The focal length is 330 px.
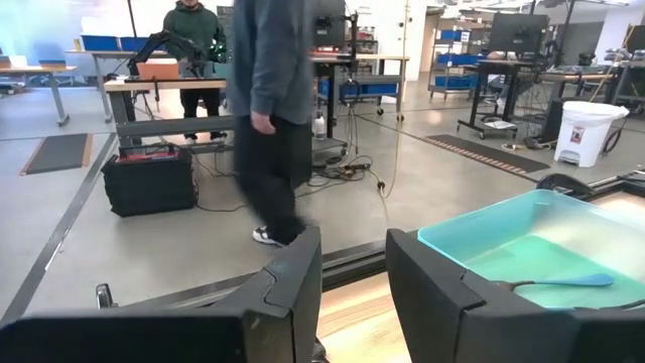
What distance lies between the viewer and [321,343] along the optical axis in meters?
0.28

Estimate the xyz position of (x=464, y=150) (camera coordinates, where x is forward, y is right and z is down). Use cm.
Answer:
(373.3, 159.0, -39.4)

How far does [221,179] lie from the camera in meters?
2.83

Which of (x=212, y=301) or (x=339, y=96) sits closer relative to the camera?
(x=212, y=301)

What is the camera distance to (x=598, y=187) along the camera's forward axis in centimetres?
58.3

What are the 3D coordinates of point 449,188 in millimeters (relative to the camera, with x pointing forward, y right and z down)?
(2800, 1070, 25)

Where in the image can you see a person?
(273,112)

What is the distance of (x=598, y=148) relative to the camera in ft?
10.44

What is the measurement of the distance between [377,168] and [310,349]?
3.13 m

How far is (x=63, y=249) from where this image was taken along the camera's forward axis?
1.87m

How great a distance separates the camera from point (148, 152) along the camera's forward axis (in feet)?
7.36

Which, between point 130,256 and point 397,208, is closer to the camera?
point 130,256

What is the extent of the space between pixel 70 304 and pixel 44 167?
2.07m

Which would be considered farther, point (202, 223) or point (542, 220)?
point (202, 223)

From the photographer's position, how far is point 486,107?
487.6cm

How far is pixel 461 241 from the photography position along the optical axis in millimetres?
384

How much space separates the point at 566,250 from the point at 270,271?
0.49 metres

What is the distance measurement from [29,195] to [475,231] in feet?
10.58
